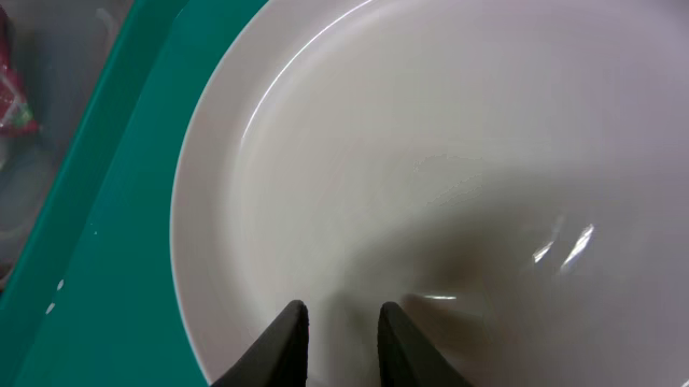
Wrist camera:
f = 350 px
> From the wrist camera's point of view, how high or low is the plate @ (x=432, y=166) relative to the gripper's aim, in cm? Spell it out.
Three centimetres up
> i need the depth for the plate
I need it in cm. Spell it out.
Twelve centimetres
> Side offset from my fingertips to the plate, in cm? Spell it out.
Three centimetres to the right
